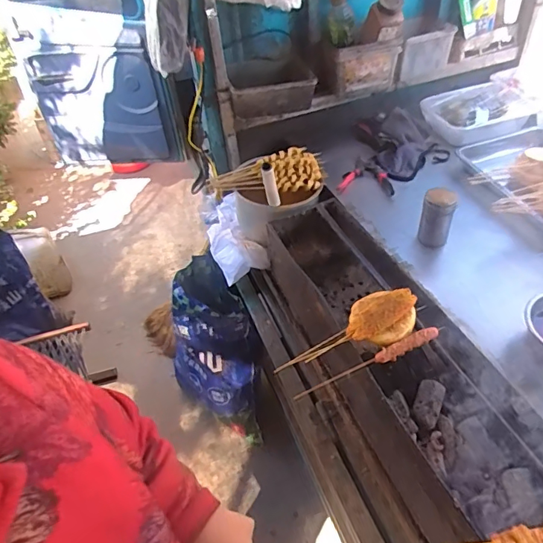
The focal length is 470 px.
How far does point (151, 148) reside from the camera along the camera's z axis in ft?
6.950

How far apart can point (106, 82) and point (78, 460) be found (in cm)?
192.6

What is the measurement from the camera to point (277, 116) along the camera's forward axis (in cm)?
125.7

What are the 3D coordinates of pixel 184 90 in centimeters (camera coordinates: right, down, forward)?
(-35.3, -73.2, 190.7)

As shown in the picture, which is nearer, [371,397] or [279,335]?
[371,397]

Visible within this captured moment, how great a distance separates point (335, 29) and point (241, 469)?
1321 mm

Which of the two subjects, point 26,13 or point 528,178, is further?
point 26,13

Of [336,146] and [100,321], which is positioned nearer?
[336,146]

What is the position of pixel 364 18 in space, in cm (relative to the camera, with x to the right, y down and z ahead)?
(24.1, -66.0, 122.7)

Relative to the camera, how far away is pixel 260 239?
1218 mm

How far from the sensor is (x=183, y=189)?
2.341m

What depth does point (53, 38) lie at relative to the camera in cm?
171.7

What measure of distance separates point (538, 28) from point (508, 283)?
81.4 cm

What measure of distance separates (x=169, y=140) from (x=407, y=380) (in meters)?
1.620

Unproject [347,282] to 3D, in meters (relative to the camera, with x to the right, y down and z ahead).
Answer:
(0.176, 0.025, 1.094)

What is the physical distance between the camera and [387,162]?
4.055 ft

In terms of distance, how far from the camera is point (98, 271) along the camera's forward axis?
2069 mm

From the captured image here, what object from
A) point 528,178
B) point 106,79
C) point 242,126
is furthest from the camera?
point 106,79

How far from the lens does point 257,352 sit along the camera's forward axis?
1.532 metres

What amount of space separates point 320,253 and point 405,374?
388 millimetres

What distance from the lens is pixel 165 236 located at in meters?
2.234

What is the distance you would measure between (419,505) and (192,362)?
2.732 feet

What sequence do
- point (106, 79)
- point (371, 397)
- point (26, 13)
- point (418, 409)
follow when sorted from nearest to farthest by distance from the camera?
point (418, 409), point (371, 397), point (106, 79), point (26, 13)
